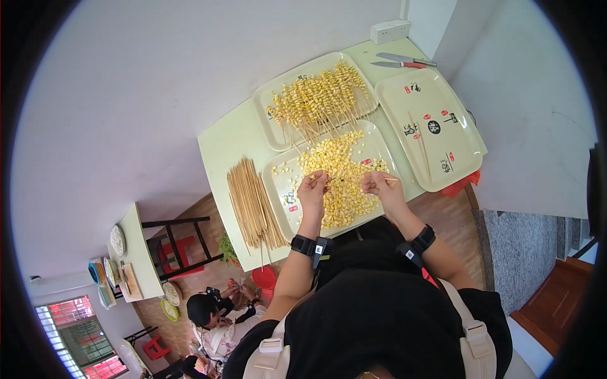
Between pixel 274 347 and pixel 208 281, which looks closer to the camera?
pixel 274 347

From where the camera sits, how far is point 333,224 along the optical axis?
555 mm

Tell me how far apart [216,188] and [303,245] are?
44.2 cm

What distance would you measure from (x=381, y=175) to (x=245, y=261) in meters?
0.530

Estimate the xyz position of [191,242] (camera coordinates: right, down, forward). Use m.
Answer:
(-1.105, 0.471, 1.566)

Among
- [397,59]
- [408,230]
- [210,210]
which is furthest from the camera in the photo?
[210,210]

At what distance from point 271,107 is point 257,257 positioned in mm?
512

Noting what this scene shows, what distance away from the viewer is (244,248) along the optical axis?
0.633 meters

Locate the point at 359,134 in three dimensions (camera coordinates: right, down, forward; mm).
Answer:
(154, -173, 552)

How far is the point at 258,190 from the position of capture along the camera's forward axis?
61.7 cm

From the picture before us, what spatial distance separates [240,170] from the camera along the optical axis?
635mm

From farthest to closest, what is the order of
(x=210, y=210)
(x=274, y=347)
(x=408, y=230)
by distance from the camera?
(x=210, y=210)
(x=408, y=230)
(x=274, y=347)

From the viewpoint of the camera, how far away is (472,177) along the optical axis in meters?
0.772

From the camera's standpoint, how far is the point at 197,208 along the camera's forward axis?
4.695ft

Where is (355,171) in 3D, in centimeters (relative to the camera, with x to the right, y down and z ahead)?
(13.5, -6.2, 54.3)

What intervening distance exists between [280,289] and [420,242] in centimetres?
30.5

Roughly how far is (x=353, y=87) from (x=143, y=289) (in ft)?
5.223

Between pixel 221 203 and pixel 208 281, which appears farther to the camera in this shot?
pixel 208 281

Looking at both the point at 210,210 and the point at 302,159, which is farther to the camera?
the point at 210,210

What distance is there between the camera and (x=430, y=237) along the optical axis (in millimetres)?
334

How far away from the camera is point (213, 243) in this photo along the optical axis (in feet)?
4.813

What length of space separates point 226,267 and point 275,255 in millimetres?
1078

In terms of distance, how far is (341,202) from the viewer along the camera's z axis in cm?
54.8
